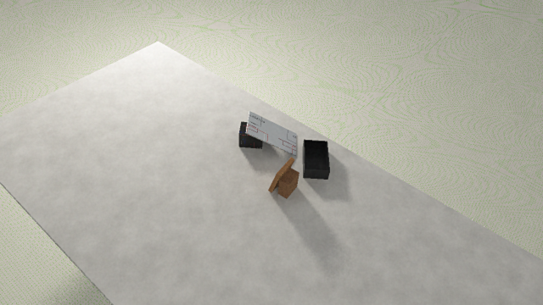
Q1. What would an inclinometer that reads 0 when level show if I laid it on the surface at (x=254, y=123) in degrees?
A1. 28 degrees

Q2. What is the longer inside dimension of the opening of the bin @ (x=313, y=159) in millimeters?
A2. 121 millimetres

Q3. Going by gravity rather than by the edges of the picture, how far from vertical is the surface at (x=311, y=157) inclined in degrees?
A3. 90 degrees

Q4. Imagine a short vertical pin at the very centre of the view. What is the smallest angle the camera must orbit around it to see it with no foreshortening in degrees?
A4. 47 degrees

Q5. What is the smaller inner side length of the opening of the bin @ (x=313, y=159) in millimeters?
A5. 72 millimetres

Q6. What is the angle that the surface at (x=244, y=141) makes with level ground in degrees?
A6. 90 degrees

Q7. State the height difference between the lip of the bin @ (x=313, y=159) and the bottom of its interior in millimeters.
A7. 38 millimetres

